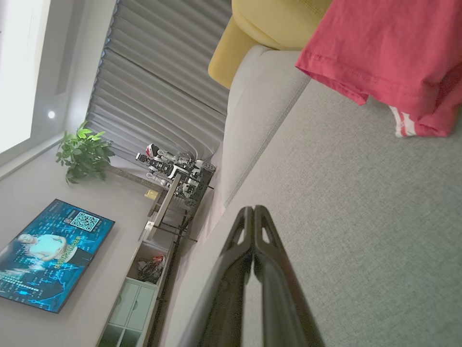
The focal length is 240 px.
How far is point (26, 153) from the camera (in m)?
3.079
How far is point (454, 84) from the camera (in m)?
0.150
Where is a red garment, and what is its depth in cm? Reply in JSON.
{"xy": [414, 52], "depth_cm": 16.2}
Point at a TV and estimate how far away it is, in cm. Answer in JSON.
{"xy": [35, 270], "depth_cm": 212.6}
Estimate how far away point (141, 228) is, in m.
3.182
